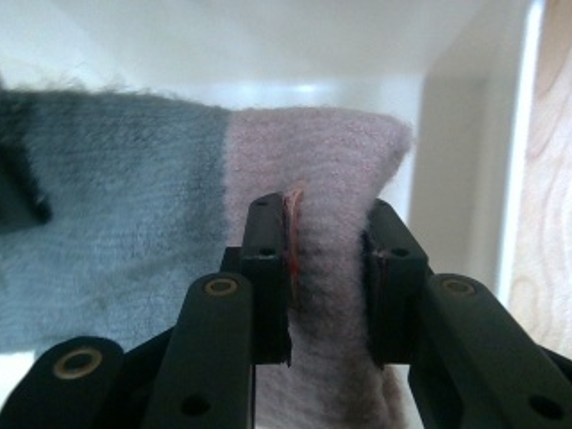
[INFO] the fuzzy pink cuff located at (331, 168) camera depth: 10.1 centimetres
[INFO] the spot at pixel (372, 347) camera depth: 8.1 centimetres
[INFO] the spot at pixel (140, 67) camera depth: 25.9 centimetres
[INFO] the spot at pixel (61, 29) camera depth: 29.0 centimetres
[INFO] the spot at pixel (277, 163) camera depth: 11.4 centimetres
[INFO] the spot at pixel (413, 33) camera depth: 19.1 centimetres
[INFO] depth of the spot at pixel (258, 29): 22.5 centimetres
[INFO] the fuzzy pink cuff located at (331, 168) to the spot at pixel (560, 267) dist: 12.9 centimetres
